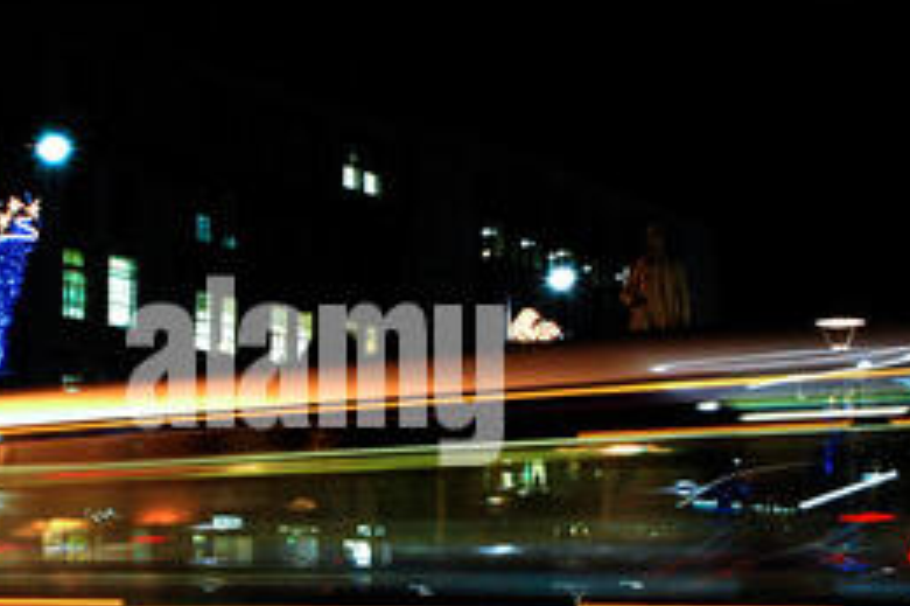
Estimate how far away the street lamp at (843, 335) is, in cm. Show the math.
Opposite edges: (814, 325), (866, 325)
True size ≈ 35.6 cm
Size in pixels = 866 - 814 = 52 px
Focal length ≈ 1650 px
Distance = focal length × true size / size in pixels = 1650 × 35.6 / 52 = 1129.6 cm
